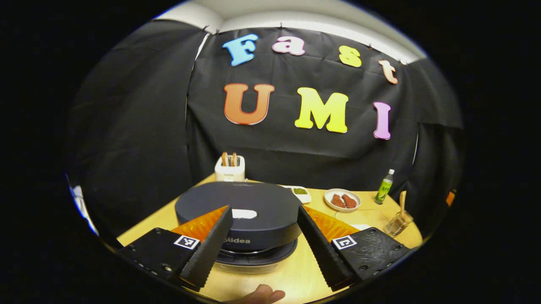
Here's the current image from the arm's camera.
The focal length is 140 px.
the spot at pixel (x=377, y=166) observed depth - 786 millimetres.
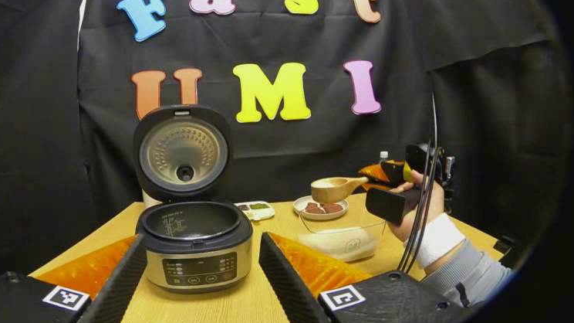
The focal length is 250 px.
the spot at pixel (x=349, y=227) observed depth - 745 millimetres.
